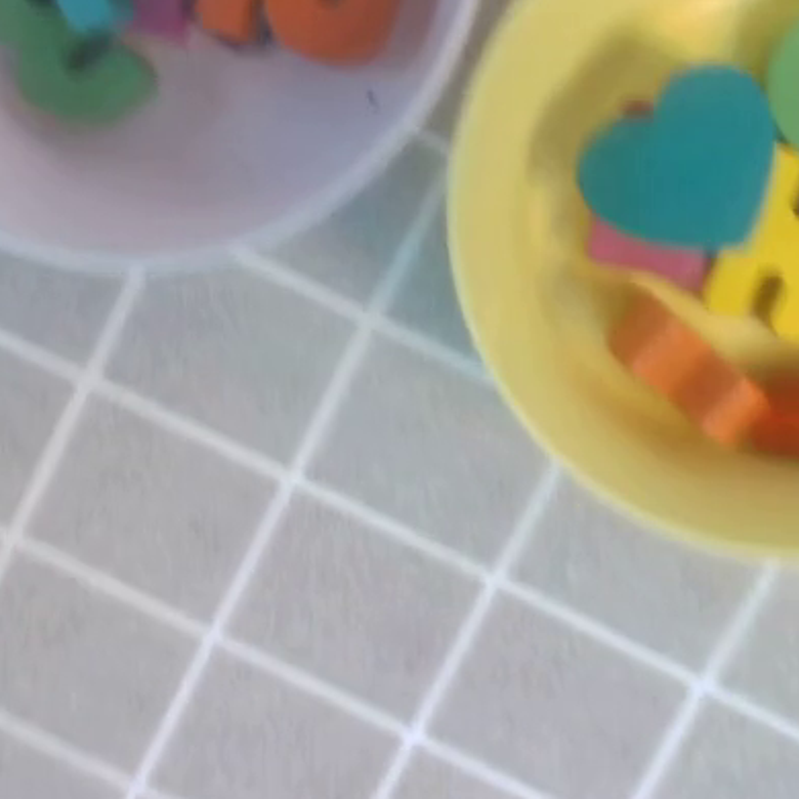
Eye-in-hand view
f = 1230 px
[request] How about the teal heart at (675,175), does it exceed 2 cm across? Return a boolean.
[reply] True
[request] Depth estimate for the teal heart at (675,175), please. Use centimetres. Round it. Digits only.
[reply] 22
